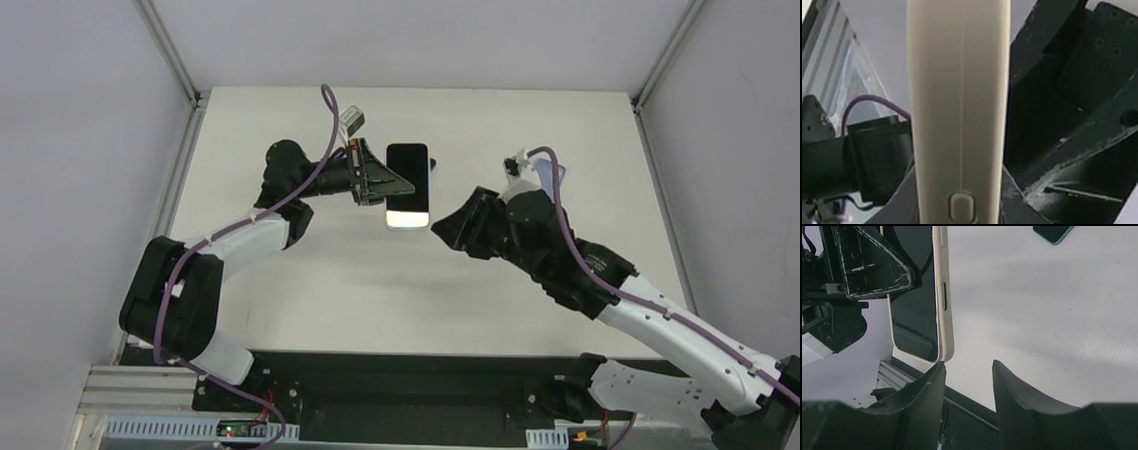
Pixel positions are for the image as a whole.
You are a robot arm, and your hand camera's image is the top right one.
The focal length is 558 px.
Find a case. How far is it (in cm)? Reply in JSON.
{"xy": [958, 40], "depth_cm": 6.9}
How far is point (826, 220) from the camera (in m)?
0.616
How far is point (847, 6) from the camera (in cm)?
82.1
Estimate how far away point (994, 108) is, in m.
0.075
